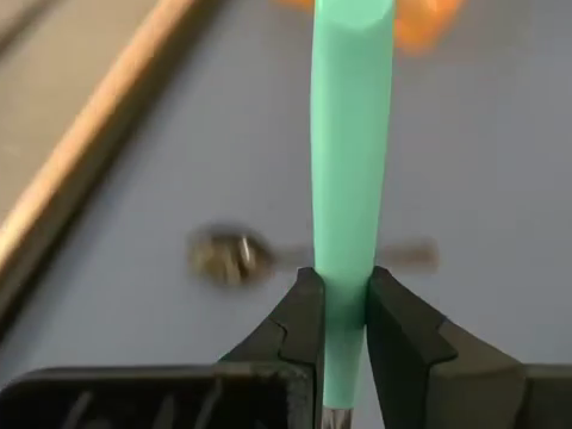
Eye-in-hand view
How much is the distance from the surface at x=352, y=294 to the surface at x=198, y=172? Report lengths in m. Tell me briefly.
That's roughly 0.21 m.
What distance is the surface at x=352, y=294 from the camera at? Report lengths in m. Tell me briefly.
Roughly 0.10 m from the viewpoint.
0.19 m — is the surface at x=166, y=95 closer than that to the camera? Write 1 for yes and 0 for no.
0
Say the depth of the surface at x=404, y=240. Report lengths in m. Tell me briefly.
I'd estimate 0.27 m.
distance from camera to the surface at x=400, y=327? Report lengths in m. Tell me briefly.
It's roughly 0.07 m from the lens.
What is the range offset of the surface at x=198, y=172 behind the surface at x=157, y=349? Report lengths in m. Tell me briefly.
by 0.05 m
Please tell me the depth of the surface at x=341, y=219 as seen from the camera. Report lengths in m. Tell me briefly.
Its depth is about 0.09 m.
